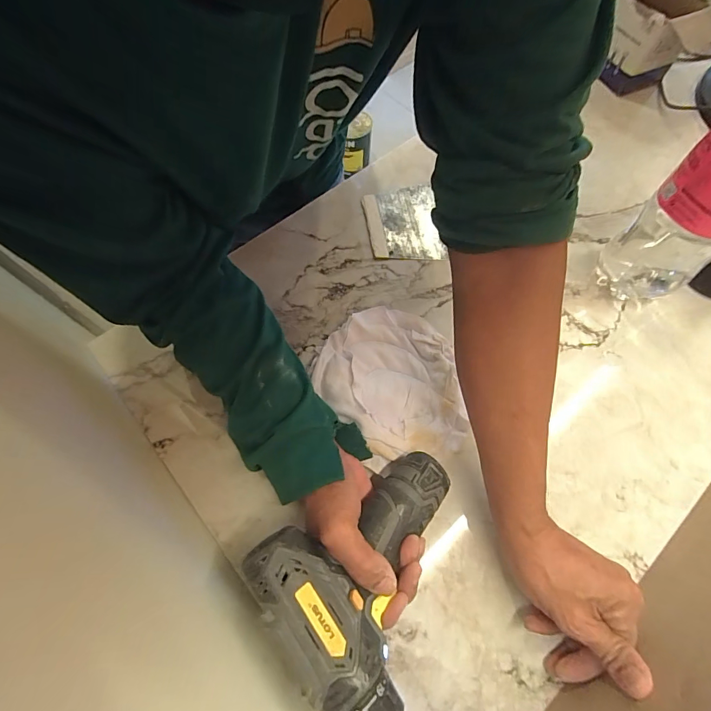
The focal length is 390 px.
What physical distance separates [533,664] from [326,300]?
414 millimetres

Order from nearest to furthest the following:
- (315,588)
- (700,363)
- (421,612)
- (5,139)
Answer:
(5,139) < (315,588) < (421,612) < (700,363)

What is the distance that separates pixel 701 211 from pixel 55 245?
535mm

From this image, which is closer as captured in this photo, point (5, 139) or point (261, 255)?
point (5, 139)

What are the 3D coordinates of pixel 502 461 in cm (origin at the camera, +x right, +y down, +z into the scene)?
(12.5, 9.0, 33.1)

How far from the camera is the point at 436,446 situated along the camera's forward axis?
1.325 ft

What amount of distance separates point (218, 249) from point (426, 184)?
329mm

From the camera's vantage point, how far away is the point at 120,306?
33.7cm

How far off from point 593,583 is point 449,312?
297mm

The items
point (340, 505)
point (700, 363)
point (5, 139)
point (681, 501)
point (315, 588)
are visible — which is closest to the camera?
point (5, 139)

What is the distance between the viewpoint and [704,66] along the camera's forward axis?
2.156ft

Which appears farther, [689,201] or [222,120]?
[689,201]

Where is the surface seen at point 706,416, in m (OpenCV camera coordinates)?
(0.391, 0.068, 0.432)

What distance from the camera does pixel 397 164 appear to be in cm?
57.6

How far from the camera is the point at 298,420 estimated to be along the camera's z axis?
1.122 ft

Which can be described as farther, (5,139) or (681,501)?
(681,501)

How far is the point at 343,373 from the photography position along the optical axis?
0.419 m

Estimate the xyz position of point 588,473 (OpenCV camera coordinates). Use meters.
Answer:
(0.241, 0.122, 0.403)

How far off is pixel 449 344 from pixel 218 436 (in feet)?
0.901

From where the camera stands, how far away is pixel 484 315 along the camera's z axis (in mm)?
310

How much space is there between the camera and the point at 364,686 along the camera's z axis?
25.2cm

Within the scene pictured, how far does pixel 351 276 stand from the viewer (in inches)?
19.54

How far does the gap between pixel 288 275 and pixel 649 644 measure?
49.2 centimetres
